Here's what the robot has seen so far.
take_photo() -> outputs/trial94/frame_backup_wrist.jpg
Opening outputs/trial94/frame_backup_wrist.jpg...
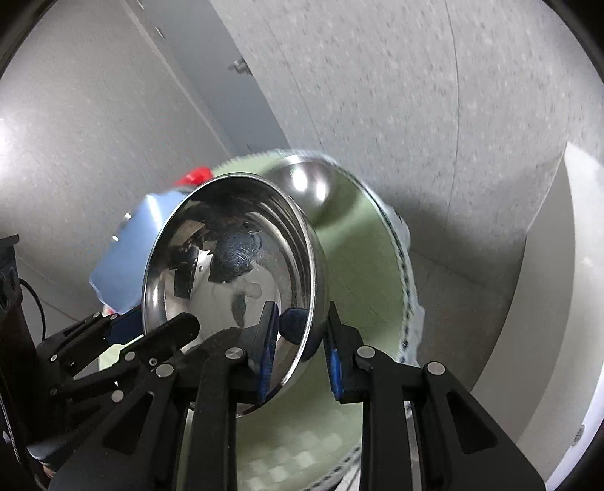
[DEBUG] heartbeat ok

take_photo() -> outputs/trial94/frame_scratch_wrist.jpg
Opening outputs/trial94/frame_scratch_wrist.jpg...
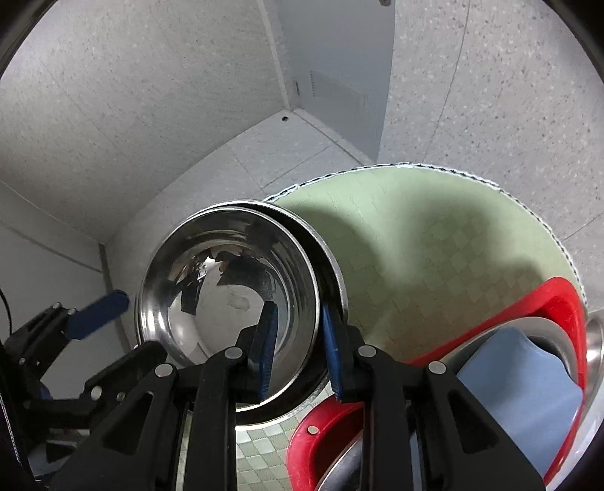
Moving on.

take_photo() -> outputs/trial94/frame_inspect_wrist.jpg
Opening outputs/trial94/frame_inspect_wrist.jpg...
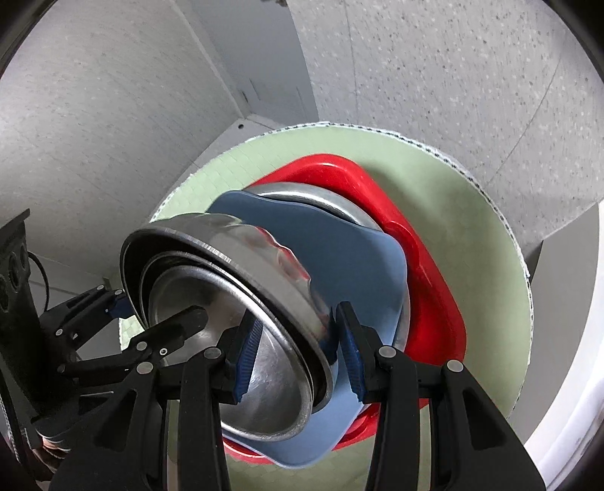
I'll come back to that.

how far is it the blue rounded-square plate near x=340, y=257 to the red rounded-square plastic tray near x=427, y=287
6.6 centimeters
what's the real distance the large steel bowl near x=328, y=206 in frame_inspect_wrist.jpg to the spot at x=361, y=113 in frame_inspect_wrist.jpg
87.4 centimeters
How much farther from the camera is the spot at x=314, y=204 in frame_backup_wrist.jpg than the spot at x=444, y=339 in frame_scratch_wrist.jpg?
12.2 centimeters
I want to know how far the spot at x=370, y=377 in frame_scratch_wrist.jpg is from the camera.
6.8 centimeters
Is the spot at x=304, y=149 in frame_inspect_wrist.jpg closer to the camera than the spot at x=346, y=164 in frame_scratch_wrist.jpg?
Yes
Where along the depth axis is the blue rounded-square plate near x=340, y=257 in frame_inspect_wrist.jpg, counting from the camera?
15.2 centimeters
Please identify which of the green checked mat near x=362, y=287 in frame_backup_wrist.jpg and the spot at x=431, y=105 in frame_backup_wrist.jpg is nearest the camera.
The green checked mat near x=362, y=287 in frame_backup_wrist.jpg
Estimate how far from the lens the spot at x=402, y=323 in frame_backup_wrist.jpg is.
18.1 centimeters
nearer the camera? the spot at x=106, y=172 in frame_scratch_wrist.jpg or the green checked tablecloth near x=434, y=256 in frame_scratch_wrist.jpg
The green checked tablecloth near x=434, y=256 in frame_scratch_wrist.jpg
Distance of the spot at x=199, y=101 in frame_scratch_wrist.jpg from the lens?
116.8 centimeters
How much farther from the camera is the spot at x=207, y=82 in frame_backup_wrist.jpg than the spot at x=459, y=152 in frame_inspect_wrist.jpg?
55.9 centimeters
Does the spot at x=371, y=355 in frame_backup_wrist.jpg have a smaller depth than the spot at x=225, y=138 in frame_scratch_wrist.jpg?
Yes
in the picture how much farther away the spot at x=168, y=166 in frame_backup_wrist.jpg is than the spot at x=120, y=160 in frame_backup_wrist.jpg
30.7 centimeters
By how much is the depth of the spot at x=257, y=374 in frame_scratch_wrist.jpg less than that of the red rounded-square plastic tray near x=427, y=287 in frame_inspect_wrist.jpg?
6.9 centimeters
